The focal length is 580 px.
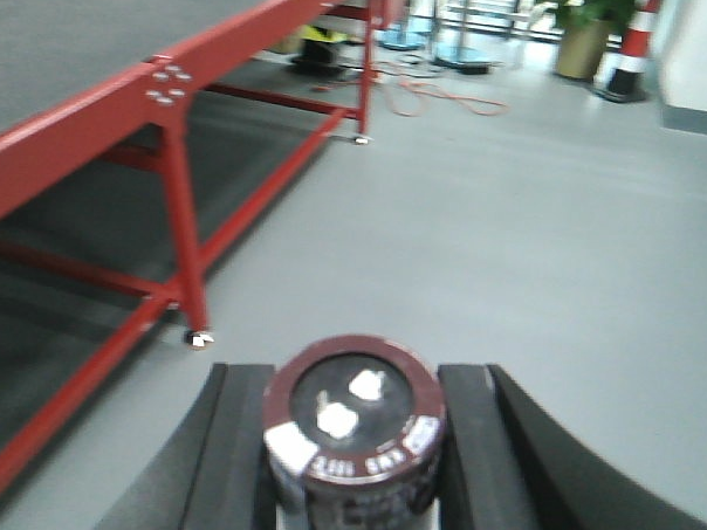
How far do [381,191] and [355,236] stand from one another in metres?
0.312

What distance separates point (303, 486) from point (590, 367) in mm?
1731

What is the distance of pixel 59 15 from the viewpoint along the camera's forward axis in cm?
114.6

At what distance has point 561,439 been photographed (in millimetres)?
97

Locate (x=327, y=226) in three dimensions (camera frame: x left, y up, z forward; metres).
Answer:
(0.092, 0.136, 2.024)

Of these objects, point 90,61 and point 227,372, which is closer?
point 227,372

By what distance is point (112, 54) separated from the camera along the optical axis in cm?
106.1

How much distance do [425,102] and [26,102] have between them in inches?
86.47

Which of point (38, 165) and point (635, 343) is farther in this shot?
point (635, 343)

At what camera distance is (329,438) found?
98 millimetres

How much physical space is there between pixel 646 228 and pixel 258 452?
2328 mm

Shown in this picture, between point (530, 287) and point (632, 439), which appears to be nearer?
point (632, 439)

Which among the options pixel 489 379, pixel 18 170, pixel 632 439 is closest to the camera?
pixel 489 379

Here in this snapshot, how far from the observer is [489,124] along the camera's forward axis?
2.658m

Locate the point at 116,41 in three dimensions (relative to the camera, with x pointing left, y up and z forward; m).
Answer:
(0.454, 0.429, 1.108)

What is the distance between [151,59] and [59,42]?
0.165 meters

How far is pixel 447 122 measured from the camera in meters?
2.676

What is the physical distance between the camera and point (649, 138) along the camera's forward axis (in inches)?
107.03

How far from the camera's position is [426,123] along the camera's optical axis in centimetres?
266.1

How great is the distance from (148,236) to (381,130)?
1176mm

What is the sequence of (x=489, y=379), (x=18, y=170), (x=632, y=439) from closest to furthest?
(x=489, y=379) → (x=18, y=170) → (x=632, y=439)

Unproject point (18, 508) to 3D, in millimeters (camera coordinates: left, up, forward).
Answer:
(716, -520, 1262)

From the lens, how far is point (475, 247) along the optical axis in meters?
1.959
